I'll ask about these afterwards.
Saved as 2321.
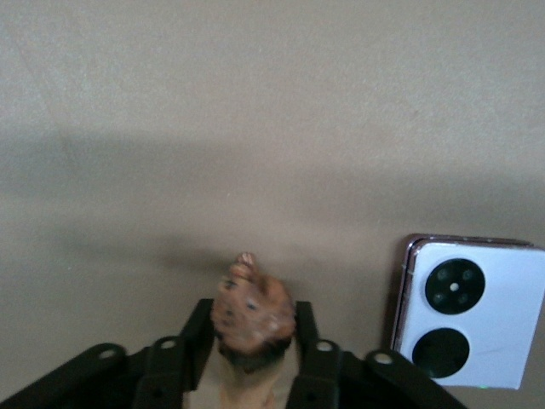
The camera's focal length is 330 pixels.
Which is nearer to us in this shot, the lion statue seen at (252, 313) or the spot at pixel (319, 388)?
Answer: the spot at pixel (319, 388)
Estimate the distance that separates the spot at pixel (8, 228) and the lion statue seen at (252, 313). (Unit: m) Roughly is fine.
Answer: approximately 0.15 metres
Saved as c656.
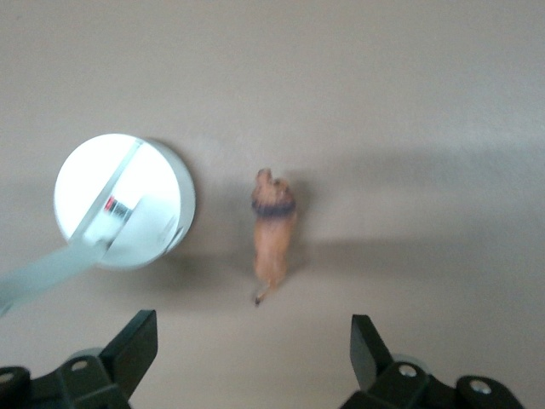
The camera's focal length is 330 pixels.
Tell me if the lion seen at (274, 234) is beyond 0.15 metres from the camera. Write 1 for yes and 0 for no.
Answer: 1
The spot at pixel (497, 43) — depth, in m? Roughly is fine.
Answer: approximately 0.27 metres
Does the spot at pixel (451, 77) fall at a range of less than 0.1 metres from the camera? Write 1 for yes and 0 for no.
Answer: 0
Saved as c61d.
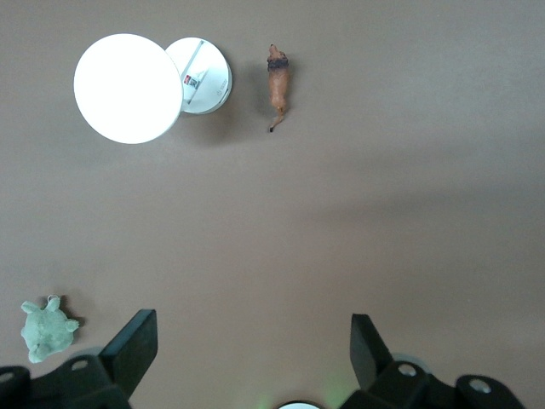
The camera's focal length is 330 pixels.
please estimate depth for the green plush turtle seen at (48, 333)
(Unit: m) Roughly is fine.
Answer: approximately 0.63 metres
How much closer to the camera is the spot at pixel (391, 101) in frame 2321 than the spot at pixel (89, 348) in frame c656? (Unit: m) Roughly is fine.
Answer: 0.17 metres
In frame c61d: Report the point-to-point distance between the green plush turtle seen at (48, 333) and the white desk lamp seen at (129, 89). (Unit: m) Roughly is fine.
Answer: approximately 0.54 metres
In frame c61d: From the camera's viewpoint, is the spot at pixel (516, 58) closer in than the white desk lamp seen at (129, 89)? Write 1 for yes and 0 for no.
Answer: 0
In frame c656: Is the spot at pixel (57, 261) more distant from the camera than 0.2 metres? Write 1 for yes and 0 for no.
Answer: 1
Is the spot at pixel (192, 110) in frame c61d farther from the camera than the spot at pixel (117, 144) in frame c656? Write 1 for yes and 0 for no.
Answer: 1
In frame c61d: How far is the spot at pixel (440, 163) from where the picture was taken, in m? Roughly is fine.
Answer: approximately 0.60 metres
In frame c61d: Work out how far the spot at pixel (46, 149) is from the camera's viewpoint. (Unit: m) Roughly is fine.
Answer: approximately 0.60 metres
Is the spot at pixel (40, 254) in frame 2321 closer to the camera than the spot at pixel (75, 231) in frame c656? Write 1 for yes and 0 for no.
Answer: 1
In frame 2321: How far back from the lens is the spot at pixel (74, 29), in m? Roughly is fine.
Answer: approximately 0.15 metres
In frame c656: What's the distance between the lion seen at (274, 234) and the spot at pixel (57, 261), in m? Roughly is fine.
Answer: approximately 0.17 metres
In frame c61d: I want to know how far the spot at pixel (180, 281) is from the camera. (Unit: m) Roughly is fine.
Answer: approximately 0.65 metres
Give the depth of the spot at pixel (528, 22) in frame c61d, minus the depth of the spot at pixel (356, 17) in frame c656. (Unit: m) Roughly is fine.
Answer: 0.26 metres
